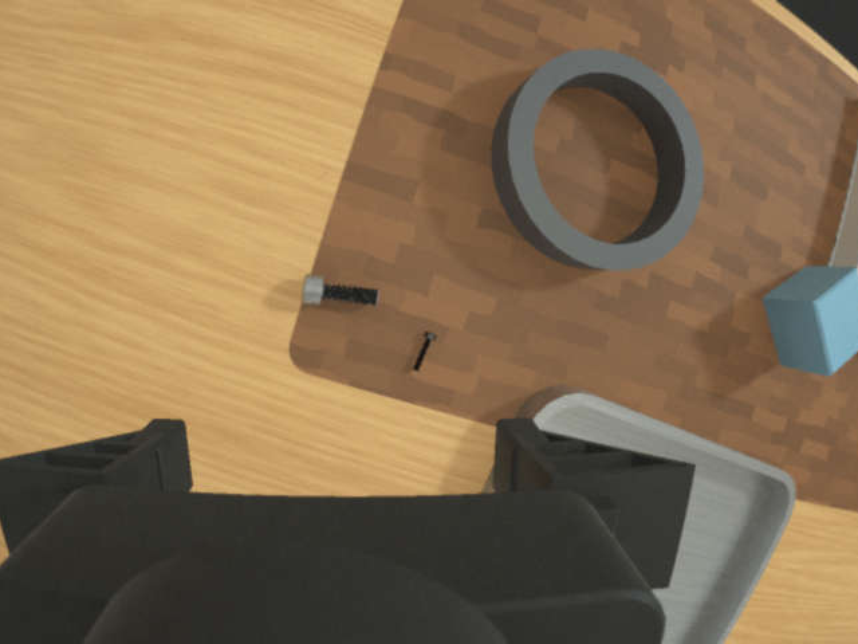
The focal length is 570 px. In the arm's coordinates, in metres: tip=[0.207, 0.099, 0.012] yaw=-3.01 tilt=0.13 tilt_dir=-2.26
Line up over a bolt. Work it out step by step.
Bolt: at (335, 293)
Spot straight below the gripper: (331, 378)
Error right in the picture ≈ 0.002 m
Error up in the picture ≈ 0.037 m
Picture right, in the arm's axes = (cos(yaw), sin(yaw)) = (cos(-3.01), sin(-3.01)) = (-0.991, -0.131)
Picture up, in the arm's axes = (-sin(yaw), cos(yaw)) = (0.131, -0.991)
Move = error right * picture right + error up * picture up = 0.002 * (-0.991, -0.131) + 0.037 * (0.131, -0.991) = (0.003, -0.037) m
Goal = tip + move = (0.207, 0.099) + (0.003, -0.037) = (0.210, 0.062) m
Distance to move = sqrt(0.003^2 + (-0.037)^2) = 0.037 m
Lined up already (within 0.02 m)? 0.037 >= 0.02, so no
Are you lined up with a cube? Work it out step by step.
Cube: at (818, 318)
Spot straight below the gripper: (331, 378)
Error right in the picture ≈ 0.233 m
Error up in the picture ≈ 0.027 m
Picture right, in the arm's axes = (cos(yaw), sin(yaw)) = (cos(-3.01), sin(-3.01)) = (-0.991, -0.131)
Picture up, in the arm's axes = (-sin(yaw), cos(yaw)) = (0.131, -0.991)
Move = error right * picture right + error up * picture up = 0.233 * (-0.991, -0.131) + 0.027 * (0.131, -0.991) = (-0.227, -0.057) m
Goal = tip + move = (0.207, 0.099) + (-0.227, -0.057) = (-0.020, 0.042) m
Distance to move = sqrt((-0.227)^2 + (-0.057)^2) = 0.234 m
Lined up (within 0.02 m)? 0.234 >= 0.02, so no
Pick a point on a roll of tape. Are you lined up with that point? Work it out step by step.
Roll of tape: at (664, 138)
Spot straight below the gripper: (331, 378)
Error right in the picture ≈ 0.155 m
Error up in the picture ≈ 0.110 m
Picture right, in the arm's axes = (cos(yaw), sin(yaw)) = (cos(-3.01), sin(-3.01)) = (-0.991, -0.131)
Picture up, in the arm's axes = (-sin(yaw), cos(yaw)) = (0.131, -0.991)
Move = error right * picture right + error up * picture up = 0.155 * (-0.991, -0.131) + 0.110 * (0.131, -0.991) = (-0.139, -0.129) m
Goal = tip + move = (0.207, 0.099) + (-0.139, -0.129) = (0.068, -0.030) m
Distance to move = sqrt((-0.139)^2 + (-0.129)^2) = 0.190 m
Lined up (within 0.02 m)? 0.190 >= 0.02, so no
